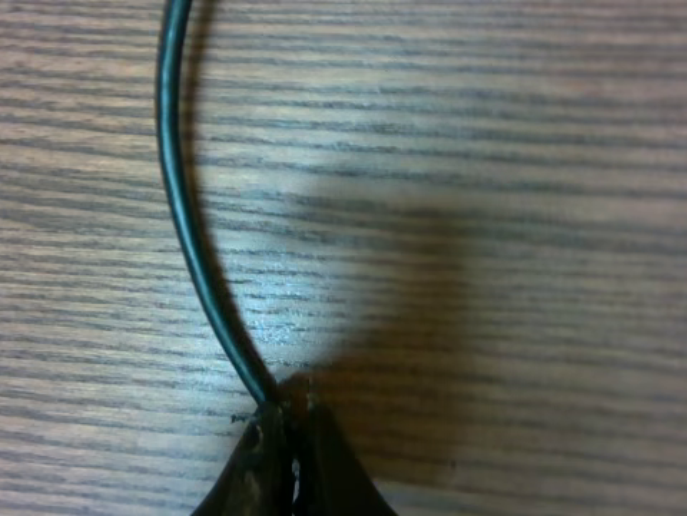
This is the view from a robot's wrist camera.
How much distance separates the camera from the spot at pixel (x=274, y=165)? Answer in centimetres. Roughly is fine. Maybe 10 cm.
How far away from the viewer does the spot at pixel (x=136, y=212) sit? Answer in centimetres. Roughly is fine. 10 cm from the camera.
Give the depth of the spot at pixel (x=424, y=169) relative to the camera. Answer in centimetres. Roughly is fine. The depth is 10 cm.
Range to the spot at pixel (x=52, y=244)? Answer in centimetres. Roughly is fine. 10 cm or so.
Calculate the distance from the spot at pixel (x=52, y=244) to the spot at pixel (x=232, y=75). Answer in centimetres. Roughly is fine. roughly 6 cm
